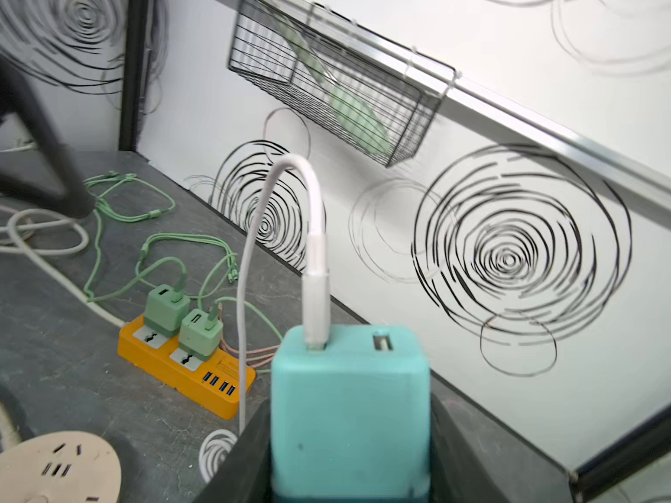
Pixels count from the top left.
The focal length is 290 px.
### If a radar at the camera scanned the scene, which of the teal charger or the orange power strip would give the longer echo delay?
The orange power strip

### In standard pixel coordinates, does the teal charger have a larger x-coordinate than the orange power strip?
Yes

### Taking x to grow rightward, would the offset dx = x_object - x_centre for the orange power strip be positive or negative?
Negative

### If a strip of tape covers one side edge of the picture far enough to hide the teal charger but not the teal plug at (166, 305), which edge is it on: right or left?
Right

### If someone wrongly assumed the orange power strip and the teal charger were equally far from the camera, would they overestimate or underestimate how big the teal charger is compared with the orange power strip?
Overestimate

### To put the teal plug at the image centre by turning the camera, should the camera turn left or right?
Left

